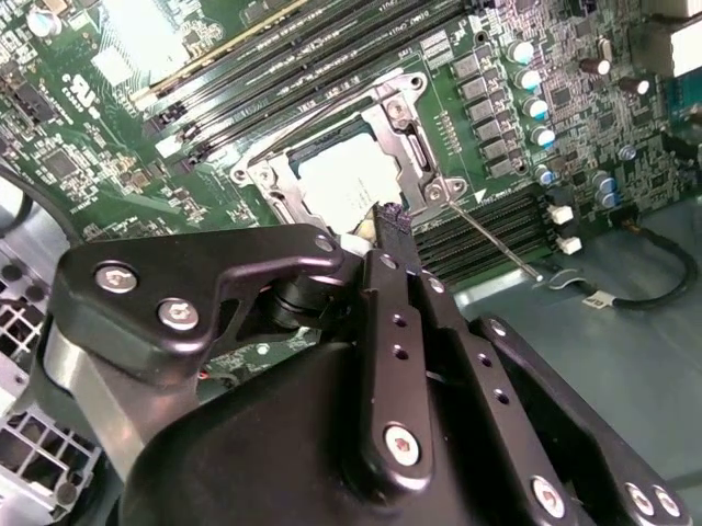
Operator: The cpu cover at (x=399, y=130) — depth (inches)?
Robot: 8.0 in
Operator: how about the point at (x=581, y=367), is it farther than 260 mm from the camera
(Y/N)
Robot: N
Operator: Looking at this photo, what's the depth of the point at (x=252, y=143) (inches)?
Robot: 8.0 in
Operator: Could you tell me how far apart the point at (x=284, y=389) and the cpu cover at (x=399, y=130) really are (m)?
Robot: 0.158 m
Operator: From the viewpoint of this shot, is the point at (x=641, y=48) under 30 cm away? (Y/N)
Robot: Y
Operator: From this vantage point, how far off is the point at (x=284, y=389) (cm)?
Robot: 7.2 cm
